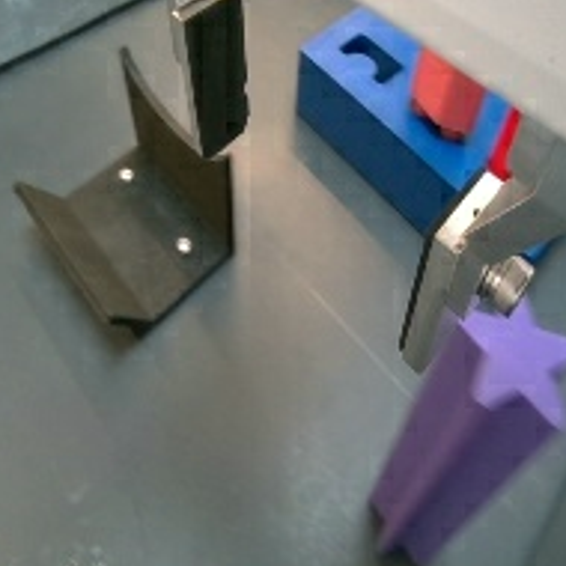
I'd like the distance from the camera to pixel x=498, y=385. Report lengths in centimeters. Round it.

15 cm

does pixel x=254, y=433 sit closer to the lens than pixel x=299, y=147 does
(Y/N)

Y

From the camera's point of view, is pixel x=162, y=4 or pixel x=421, y=466 farther away?

Pixel x=162, y=4

depth from camera for pixel x=174, y=329
Report lengths in centimeters. Round it.

33 cm

Any idea how far pixel x=162, y=4 is from pixel x=174, y=329? Report lengths in centimeters. Round it.

32 cm

how far away is pixel x=114, y=308 from pixel x=299, y=147
Report lengths in centimeters. Round it.

20 cm

Is the gap between the camera and pixel x=114, y=308 smaller than 20 cm? (Y/N)

N

